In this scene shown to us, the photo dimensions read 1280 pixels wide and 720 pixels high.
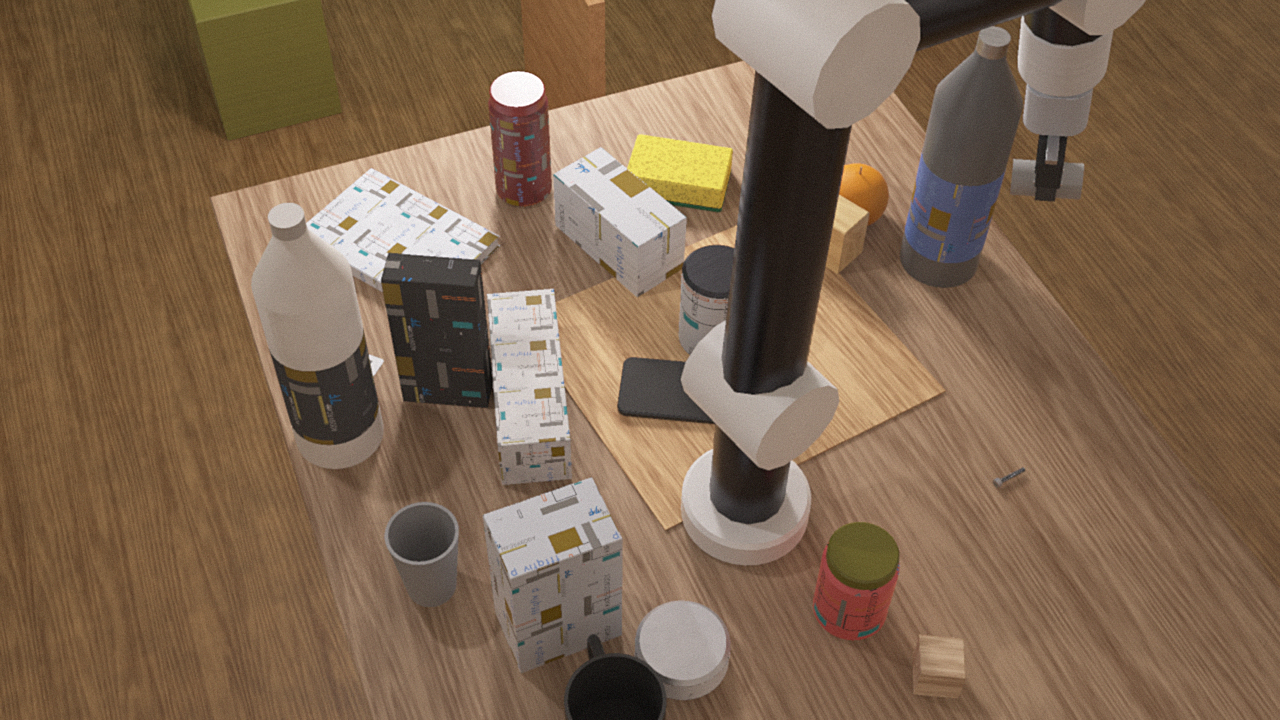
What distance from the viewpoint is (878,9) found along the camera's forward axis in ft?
2.973

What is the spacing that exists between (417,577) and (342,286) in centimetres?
26.6

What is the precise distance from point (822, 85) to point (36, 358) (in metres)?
2.177

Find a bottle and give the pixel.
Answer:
(317, 343)

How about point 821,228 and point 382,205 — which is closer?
point 821,228

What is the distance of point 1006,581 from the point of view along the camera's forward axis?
1.369 metres

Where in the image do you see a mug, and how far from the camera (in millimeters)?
[614, 688], 1268 millimeters

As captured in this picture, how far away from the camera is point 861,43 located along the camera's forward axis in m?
0.919

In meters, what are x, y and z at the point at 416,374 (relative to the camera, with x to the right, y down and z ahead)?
(-0.224, 0.015, 1.457)

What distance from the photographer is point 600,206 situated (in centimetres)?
155.9

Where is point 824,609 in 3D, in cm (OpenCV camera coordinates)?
(16.6, 22.5, 130.8)

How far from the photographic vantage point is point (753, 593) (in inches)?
53.43

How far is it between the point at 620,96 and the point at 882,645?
0.795m

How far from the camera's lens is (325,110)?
3.119 m

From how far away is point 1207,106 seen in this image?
319.6 cm

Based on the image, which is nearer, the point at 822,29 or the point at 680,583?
the point at 822,29

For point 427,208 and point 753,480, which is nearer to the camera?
point 753,480

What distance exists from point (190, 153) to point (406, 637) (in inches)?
78.96

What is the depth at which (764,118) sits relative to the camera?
3.279 ft
